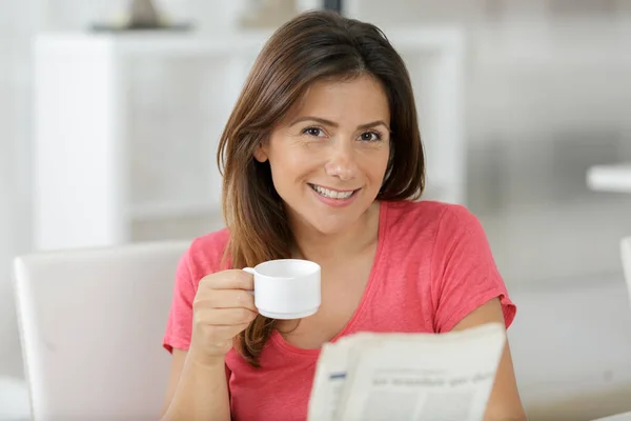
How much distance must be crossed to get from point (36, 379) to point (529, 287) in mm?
4659

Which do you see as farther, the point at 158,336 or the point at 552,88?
the point at 552,88

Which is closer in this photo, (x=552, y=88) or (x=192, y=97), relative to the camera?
(x=192, y=97)

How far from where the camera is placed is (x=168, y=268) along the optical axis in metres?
3.04

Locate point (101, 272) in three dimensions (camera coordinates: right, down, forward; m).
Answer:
(-0.32, 0.09, 2.93)

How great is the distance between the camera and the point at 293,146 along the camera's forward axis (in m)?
2.80

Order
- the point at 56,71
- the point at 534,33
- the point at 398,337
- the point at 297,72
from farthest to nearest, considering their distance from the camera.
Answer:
1. the point at 534,33
2. the point at 56,71
3. the point at 297,72
4. the point at 398,337

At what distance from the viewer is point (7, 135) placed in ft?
19.1

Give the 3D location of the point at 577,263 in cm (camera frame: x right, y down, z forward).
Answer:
(100, 20, 737)

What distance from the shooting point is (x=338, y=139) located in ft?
9.04

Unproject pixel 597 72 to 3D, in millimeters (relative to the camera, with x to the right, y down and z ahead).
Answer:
(1039, -509, 7102)

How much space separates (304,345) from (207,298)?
1.38 feet

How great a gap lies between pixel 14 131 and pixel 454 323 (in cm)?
325

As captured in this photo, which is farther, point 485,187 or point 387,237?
point 485,187

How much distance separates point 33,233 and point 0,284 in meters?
0.20

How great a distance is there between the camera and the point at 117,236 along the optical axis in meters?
5.54

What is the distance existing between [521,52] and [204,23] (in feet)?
4.19

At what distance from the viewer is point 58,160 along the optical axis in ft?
19.0

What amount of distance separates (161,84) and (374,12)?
3.49ft

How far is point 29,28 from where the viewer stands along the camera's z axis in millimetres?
5746

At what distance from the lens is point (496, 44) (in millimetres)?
6863

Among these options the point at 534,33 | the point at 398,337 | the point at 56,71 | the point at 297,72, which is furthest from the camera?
the point at 534,33

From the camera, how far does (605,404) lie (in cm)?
604
